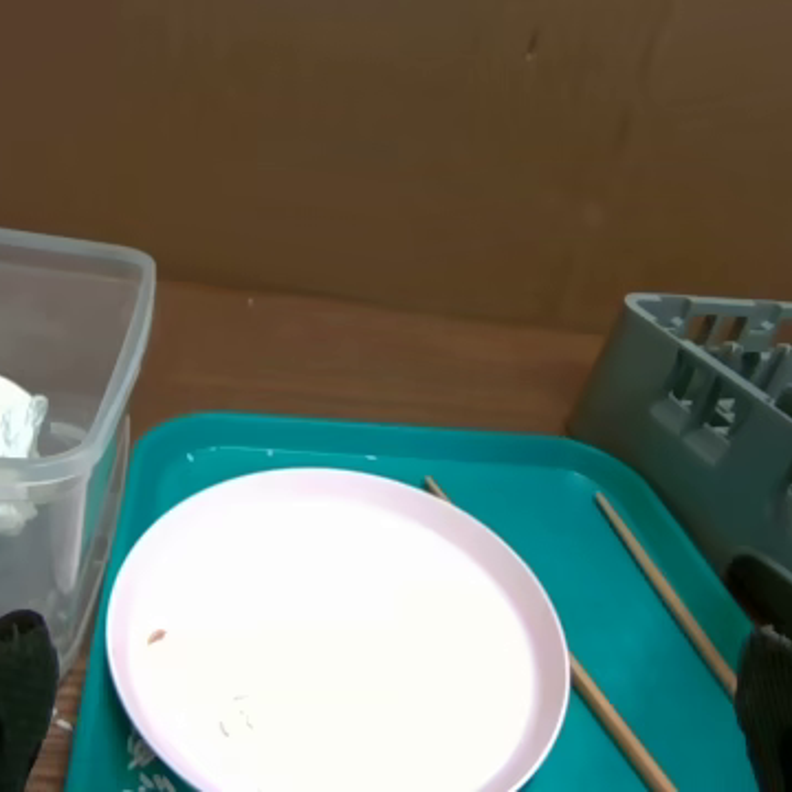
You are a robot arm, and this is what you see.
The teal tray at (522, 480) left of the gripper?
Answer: No
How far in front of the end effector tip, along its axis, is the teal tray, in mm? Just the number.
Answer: 303
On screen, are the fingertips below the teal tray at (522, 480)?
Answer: Yes
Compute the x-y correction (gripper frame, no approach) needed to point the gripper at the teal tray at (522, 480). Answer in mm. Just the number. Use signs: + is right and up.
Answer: 75, -167
